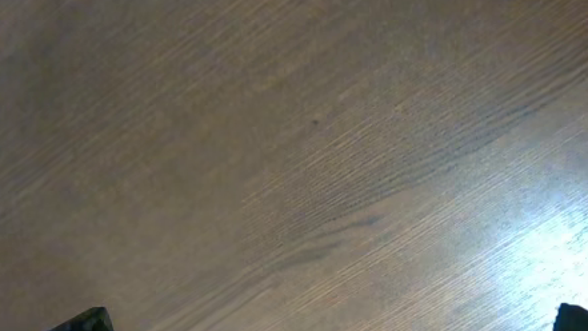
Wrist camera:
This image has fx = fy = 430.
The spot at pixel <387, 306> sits 34.8 centimeters from the camera.
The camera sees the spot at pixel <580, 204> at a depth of 32.7 centimeters.
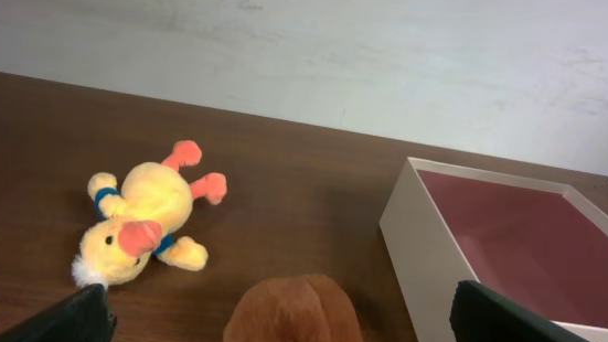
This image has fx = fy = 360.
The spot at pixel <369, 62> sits 59.0 centimeters from the camera.
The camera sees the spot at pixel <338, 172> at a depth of 51.1 centimeters.
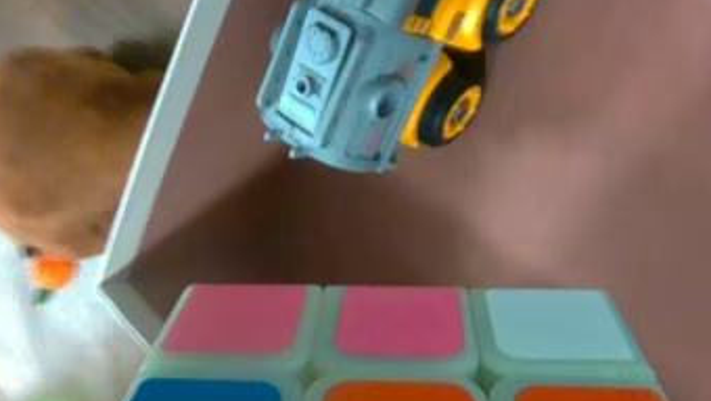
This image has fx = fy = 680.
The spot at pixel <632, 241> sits 23.5 centimeters from the camera.
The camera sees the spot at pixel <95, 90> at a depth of 32.8 centimeters.
